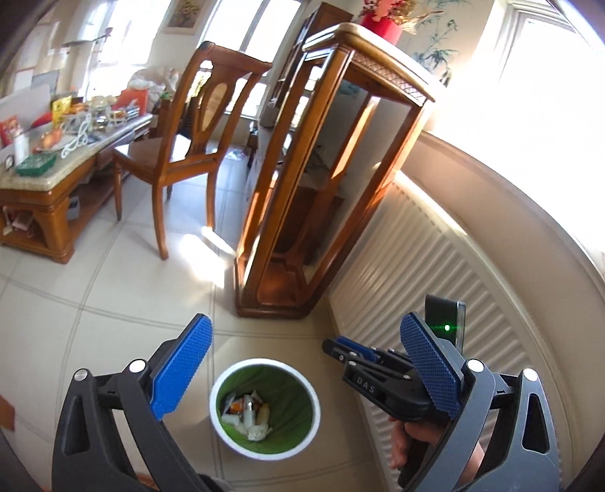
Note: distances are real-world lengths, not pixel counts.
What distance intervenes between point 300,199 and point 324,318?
573mm

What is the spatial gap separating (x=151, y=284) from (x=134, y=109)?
1.35 metres

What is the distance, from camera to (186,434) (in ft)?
1.62

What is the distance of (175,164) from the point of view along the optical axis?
2.613 feet

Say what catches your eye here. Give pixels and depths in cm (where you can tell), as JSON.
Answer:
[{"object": "radiator", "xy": [435, 272], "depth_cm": 54.2}, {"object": "bin", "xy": [311, 394]}, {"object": "tiled floor", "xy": [114, 303], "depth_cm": 69.7}, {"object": "trash", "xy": [248, 413], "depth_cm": 57.0}]

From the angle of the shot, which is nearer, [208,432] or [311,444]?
[208,432]

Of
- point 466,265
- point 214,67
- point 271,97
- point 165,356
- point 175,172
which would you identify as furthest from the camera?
point 271,97

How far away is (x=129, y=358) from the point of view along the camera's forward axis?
58.7cm

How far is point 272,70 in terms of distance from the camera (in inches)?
89.47

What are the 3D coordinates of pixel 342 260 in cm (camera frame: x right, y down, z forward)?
(14.2, 2.2, 86.7)

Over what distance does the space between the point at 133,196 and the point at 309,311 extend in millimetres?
1307

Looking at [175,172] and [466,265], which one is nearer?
[466,265]

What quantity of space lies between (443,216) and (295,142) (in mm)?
423

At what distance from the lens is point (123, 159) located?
74.4 cm

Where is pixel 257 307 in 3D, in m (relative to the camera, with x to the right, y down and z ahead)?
(-0.184, 0.211, 0.909)

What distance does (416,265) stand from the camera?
604mm

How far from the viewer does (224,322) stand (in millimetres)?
876

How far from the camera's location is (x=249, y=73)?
0.75 meters
